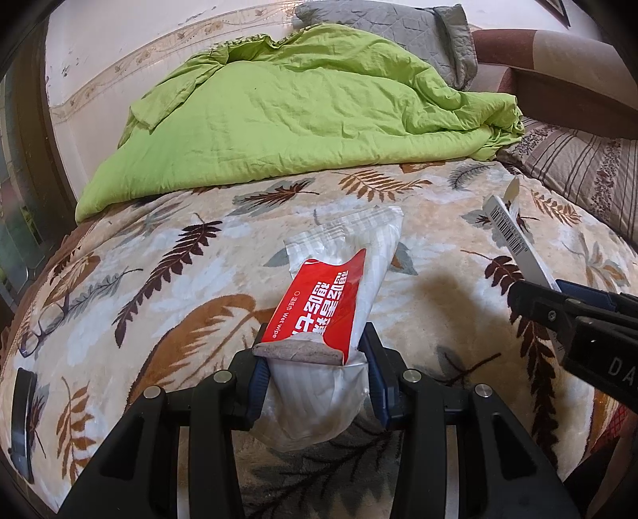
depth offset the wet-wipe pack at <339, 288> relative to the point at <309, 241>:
-4 cm
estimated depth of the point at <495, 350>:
14 cm
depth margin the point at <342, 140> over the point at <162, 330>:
29 cm
